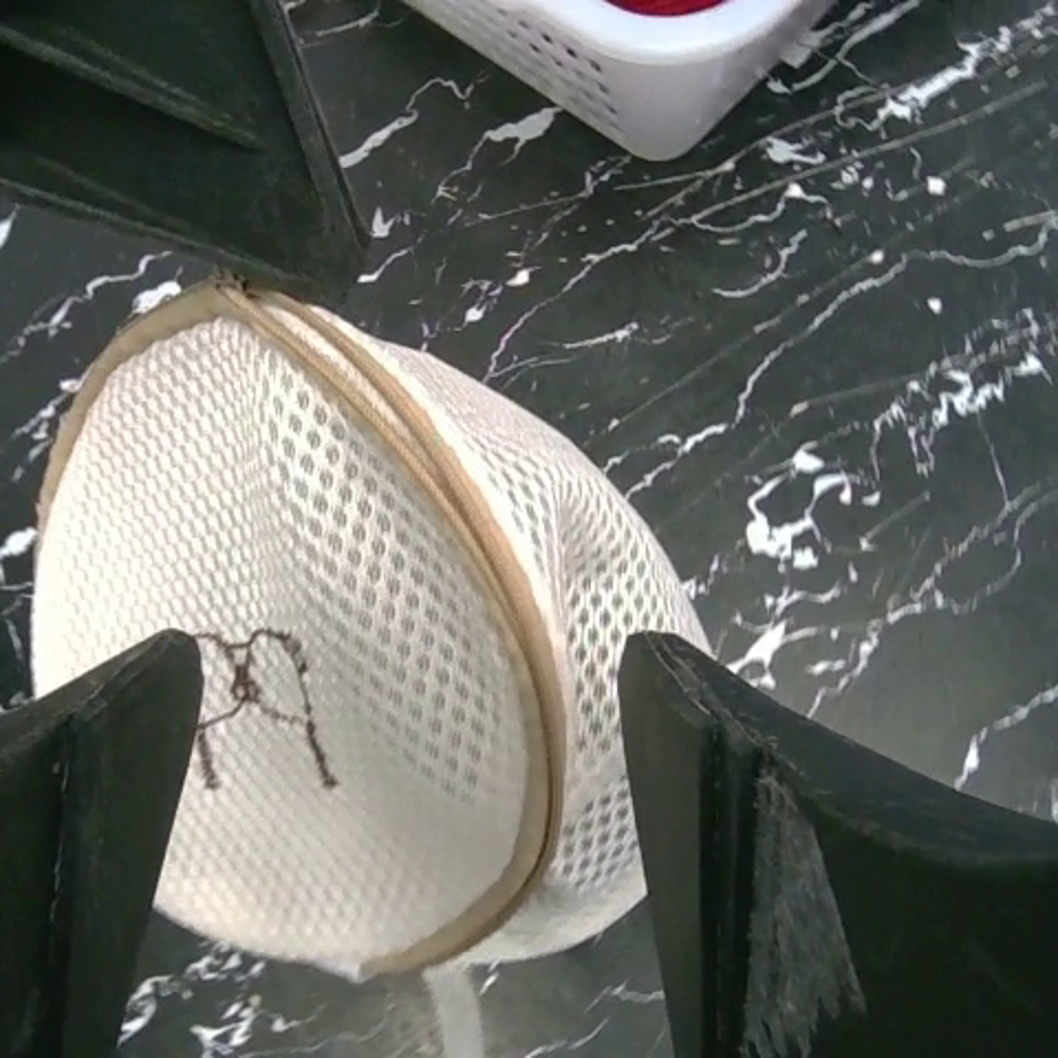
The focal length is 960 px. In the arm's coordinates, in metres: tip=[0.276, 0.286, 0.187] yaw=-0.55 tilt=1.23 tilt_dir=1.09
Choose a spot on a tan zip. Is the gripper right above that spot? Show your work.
Tan zip: at (527, 640)
Spot straight below the gripper: (450, 694)
Offset right in the picture ≈ 0.016 m
Offset up in the picture ≈ 0.008 m
Picture right, in the arm's axes = (cos(yaw), sin(yaw)) = (cos(-0.55), sin(-0.55)) = (0.853, -0.523)
Picture up, in the arm's axes = (-sin(yaw), cos(yaw)) = (0.523, 0.853)
Move = offset right × picture right + offset up × picture up = 0.016 × (0.853, -0.523) + 0.008 × (0.523, 0.853) = (0.018, -0.002) m
Goal = tip + move = (0.276, 0.286) + (0.018, -0.002) = (0.294, 0.284) m
Length of the move = √(0.018² + (-0.002)²) = 0.018 m
Lined up (within 0.02 m)? 0.018 < 0.02, so yes
